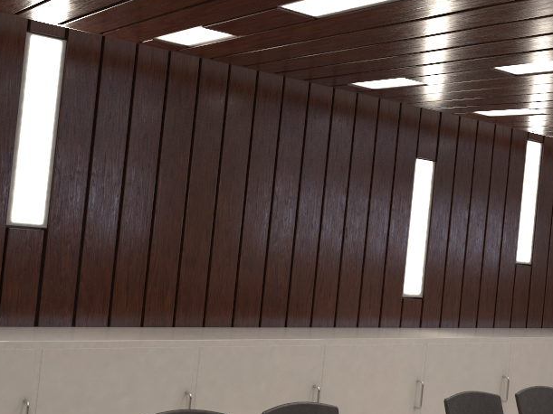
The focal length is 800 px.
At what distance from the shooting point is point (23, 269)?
4.33m

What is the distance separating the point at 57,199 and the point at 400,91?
2125 millimetres

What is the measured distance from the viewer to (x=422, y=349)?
567 centimetres

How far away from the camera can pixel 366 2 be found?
302 cm

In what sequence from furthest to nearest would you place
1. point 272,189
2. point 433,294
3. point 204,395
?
point 433,294, point 272,189, point 204,395

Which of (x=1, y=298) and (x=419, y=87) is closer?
(x=1, y=298)

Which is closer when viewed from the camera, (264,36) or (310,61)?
(264,36)

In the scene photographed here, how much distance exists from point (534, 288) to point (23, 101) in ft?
15.6

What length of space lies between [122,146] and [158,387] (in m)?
1.39

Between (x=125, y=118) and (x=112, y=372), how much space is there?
1.46 metres

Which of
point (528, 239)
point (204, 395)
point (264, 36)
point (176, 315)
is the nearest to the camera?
point (264, 36)

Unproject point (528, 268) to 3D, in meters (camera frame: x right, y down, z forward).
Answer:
(2.16, 0.52, 7.03)

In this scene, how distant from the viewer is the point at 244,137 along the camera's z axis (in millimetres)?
5176

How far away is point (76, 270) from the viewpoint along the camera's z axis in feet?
14.8

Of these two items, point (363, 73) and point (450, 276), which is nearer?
point (363, 73)

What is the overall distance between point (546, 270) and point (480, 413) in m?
3.80

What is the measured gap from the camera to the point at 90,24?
3.78 metres

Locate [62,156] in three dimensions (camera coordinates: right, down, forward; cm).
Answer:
(-120, -28, 443)

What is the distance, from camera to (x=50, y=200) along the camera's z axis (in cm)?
442

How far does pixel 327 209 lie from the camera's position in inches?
222

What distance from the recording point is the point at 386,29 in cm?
337

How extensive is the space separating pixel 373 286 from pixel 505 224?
5.10 ft

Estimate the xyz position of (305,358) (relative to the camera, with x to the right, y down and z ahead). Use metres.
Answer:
(0.18, 0.95, 5.04)
